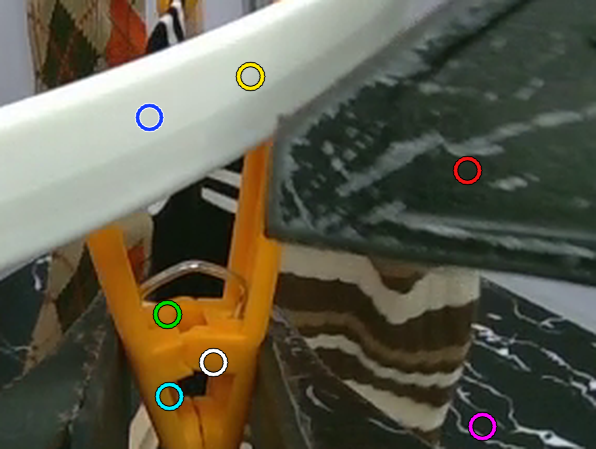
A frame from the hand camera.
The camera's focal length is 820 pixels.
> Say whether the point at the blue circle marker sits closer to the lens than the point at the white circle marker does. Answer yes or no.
yes
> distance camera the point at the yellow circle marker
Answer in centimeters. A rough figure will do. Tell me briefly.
Looks like 10 cm.
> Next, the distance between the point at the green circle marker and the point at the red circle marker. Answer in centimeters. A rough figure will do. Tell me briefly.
About 6 cm, straight-line.
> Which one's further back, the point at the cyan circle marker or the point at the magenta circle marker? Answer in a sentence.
I think the point at the magenta circle marker.
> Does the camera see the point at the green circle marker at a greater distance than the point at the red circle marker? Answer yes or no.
yes
